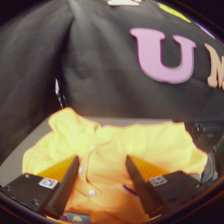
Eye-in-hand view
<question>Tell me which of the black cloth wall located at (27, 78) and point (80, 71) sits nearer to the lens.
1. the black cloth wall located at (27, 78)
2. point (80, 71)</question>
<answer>1.</answer>
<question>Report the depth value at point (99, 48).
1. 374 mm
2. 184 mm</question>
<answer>1.</answer>
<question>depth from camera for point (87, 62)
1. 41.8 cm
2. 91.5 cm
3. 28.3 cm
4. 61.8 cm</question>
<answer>1.</answer>
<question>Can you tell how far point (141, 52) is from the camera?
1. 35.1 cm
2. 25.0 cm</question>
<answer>1.</answer>
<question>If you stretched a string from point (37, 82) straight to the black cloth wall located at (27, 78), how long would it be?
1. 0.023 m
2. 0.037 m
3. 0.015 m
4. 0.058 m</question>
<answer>4.</answer>
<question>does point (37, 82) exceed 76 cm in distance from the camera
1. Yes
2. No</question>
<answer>2.</answer>
